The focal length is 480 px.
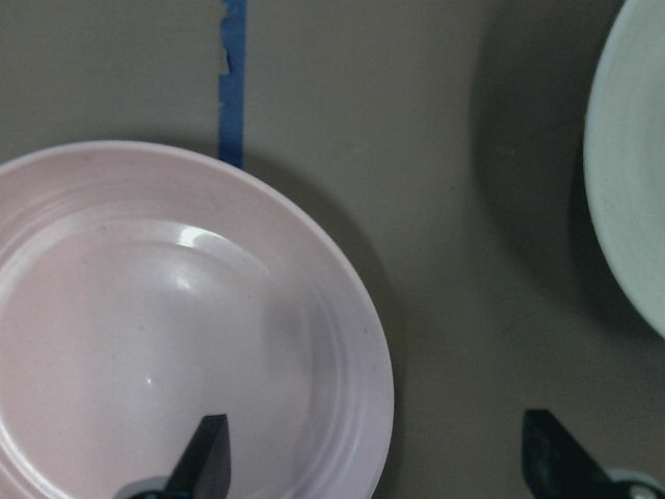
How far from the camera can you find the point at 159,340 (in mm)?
205

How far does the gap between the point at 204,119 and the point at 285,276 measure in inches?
2.77

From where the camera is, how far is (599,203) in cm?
17.5

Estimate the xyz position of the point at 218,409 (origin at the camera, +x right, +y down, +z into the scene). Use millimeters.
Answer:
(-51, 69, 210)

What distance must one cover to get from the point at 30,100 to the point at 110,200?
4.9 cm

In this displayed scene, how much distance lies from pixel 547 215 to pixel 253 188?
0.118 metres

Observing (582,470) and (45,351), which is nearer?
(582,470)

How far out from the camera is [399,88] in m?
0.188

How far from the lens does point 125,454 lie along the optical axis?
0.213 m

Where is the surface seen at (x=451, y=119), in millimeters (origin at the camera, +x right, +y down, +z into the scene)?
(46, -52, 190)

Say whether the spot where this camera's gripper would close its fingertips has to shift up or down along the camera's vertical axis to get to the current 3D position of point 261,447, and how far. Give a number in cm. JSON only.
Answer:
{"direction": "down", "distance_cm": 2.9}

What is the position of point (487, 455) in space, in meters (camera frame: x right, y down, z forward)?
(0.068, 0.092, 0.216)

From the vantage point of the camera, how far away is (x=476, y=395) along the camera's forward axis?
0.211 m

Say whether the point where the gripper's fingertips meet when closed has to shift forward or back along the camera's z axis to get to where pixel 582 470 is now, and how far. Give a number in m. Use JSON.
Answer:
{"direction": "back", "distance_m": 0.049}

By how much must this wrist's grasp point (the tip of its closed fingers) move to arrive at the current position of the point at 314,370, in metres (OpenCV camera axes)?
(-0.021, -0.006, 0.048)

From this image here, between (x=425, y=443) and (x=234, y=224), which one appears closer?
(x=234, y=224)

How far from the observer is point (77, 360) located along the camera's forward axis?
206 millimetres

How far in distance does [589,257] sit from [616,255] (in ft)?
0.068

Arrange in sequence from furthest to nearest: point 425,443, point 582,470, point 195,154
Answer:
point 425,443 > point 195,154 > point 582,470

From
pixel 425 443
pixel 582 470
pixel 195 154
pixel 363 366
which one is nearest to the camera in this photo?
pixel 582 470

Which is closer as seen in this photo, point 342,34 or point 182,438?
point 342,34

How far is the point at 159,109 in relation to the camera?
0.620 ft

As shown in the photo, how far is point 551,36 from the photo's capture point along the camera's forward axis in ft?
0.605

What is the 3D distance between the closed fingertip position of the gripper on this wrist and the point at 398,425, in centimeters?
5.9

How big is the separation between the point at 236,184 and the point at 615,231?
0.144 meters

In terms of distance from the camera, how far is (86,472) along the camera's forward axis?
0.211m

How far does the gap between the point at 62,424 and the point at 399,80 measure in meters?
0.204
